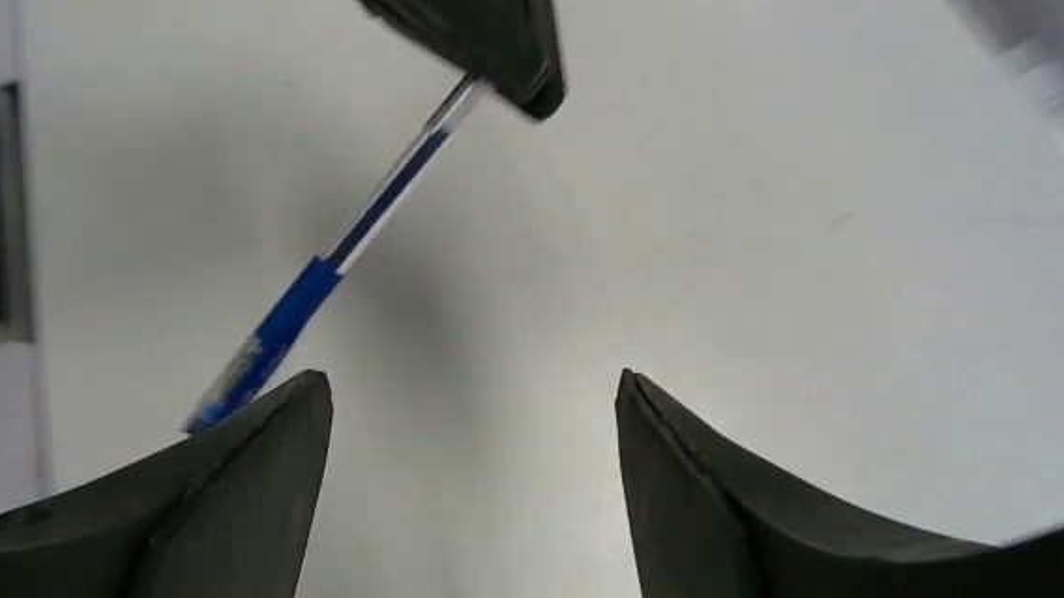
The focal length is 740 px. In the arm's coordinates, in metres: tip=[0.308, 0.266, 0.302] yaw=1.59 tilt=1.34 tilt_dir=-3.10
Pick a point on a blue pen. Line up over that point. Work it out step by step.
Blue pen: at (246, 373)
Spot straight below the gripper: (532, 564)
Offset right in the image ≈ -0.069 m
Offset up in the image ≈ 0.021 m
Image right, in the arm's axes = (cos(yaw), sin(yaw)) = (cos(1.59), sin(1.59)) = (-0.019, 1.000)
Image up, in the arm's axes = (-sin(yaw), cos(yaw)) = (-1.000, -0.019)
Move = offset right × image right + offset up × image up = -0.069 × (-0.019, 1.000) + 0.021 × (-1.000, -0.019) = (-0.020, -0.069) m
Goal = tip + move = (0.308, 0.266) + (-0.020, -0.069) = (0.288, 0.197) m
Distance to move = √((-0.020)² + (-0.069)²) = 0.072 m
Lined up already (within 0.02 m)? 0.072 ≥ 0.02, so no
